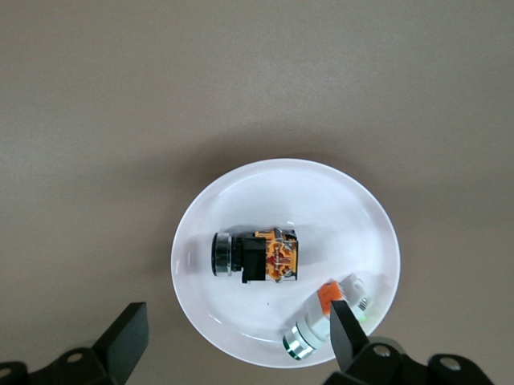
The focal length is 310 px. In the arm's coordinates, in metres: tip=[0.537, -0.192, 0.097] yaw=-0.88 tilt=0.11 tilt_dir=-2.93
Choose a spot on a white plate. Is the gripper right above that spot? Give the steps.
White plate: at (345, 232)
Spot straight below the gripper: (248, 251)
Gap right in the picture ≈ 0.080 m
Gap up in the picture ≈ 0.007 m
Picture right, in the arm's axes = (cos(yaw), sin(yaw)) = (cos(-0.88), sin(-0.88)) = (0.637, -0.771)
Picture up, in the arm's axes = (-sin(yaw), cos(yaw)) = (0.771, 0.637)
Move = gap right * picture right + gap up * picture up = 0.080 * (0.637, -0.771) + 0.007 * (0.771, 0.637) = (0.056, -0.057) m
New position = tip + move = (0.537, -0.192) + (0.056, -0.057) = (0.593, -0.249) m
Distance to move = sqrt(0.056^2 + (-0.057)^2) = 0.080 m
Lined up (within 0.02 m)? 0.080 >= 0.02, so no
